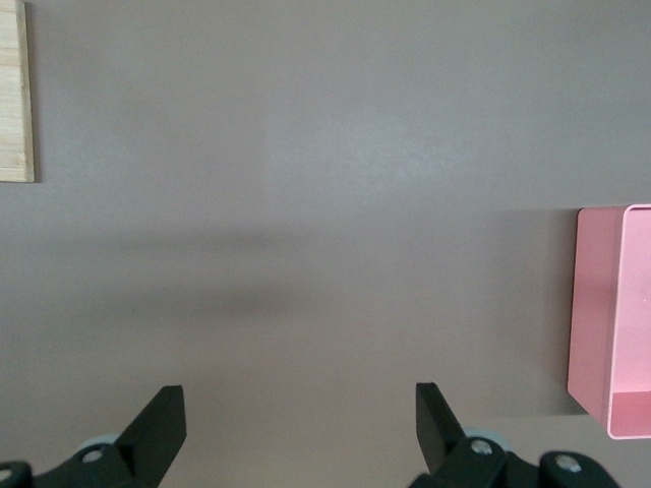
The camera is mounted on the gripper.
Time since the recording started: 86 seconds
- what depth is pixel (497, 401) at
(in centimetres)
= 62.9
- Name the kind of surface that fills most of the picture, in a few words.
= A plain, smooth grey surface
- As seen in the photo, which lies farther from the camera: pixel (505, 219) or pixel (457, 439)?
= pixel (505, 219)
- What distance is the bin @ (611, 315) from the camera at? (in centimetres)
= 52.2
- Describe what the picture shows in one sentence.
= Two black gripper fingers reach in from the bottom edge over a mostly bare grey surface, with part of a pink open container at the right and the corner of a light wooden piece at the upper left.
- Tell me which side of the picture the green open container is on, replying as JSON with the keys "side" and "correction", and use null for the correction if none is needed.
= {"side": "right", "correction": "The open container is pink, not green."}
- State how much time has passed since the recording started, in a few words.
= 86 seconds
